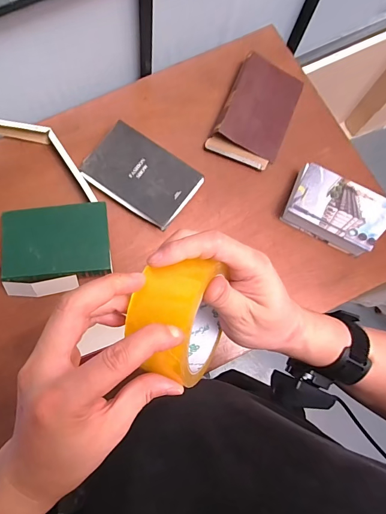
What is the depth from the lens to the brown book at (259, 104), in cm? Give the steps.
Edge pixels: (278, 67), (235, 161)
Physical size across the view ≈ 29.0 cm
Apparent size = √((278 − 235)² + (161 − 67)²) = 103 px
Focal length ≈ 340 px
Depth = focal length × physical size ÷ apparent size = 340 × 29.0 ÷ 103 = 95.7 cm
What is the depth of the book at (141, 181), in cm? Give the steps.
Edge pixels: (96, 146), (185, 205)
Physical size across the view ≈ 28.3 cm
Apparent size = √((185 − 96)² + (205 − 146)²) = 107 px
Depth = focal length × physical size ÷ apparent size = 340 × 28.3 ÷ 107 = 89.9 cm
